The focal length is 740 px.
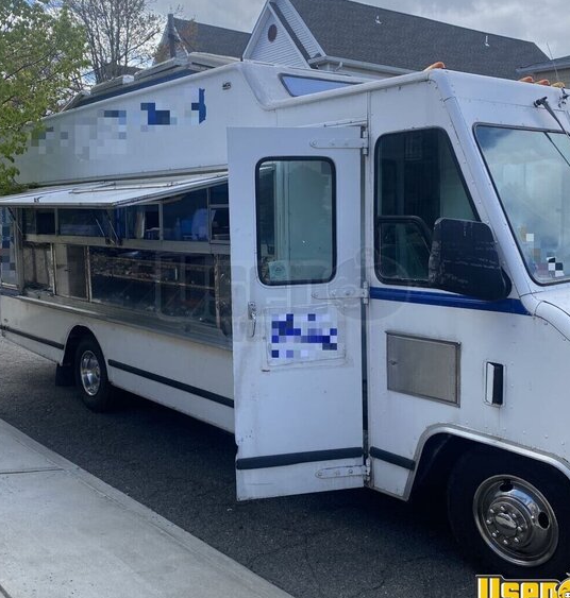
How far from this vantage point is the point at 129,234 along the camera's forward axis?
631cm

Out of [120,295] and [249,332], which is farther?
[120,295]

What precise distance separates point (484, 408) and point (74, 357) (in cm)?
495

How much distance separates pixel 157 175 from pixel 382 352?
2.68 m

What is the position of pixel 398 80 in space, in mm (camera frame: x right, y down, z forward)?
(591, -1143, 3843)

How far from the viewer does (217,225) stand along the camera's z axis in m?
5.22

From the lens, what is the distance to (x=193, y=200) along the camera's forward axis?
552 cm

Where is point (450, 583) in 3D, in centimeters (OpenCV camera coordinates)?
(85, 146, 378)

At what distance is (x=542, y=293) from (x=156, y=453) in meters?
3.64

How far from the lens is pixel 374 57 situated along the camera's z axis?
21.3 meters

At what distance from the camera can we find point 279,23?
2214 centimetres

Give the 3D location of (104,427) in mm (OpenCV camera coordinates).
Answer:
(-1624, 1159, 6673)

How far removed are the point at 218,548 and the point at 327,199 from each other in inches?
82.3

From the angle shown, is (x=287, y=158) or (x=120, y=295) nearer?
(x=287, y=158)

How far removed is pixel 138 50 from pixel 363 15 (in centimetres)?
789

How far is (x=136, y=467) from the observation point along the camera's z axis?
563cm

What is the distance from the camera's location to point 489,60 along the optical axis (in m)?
24.1

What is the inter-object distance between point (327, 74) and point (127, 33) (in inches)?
848

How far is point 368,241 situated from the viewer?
13.4ft

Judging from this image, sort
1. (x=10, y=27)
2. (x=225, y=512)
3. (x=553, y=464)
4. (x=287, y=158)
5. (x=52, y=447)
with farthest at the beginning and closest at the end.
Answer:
(x=10, y=27) > (x=52, y=447) > (x=225, y=512) > (x=287, y=158) > (x=553, y=464)

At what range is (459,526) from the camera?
3780mm

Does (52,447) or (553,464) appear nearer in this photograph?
(553,464)

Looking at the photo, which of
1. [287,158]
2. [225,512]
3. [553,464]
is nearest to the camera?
[553,464]
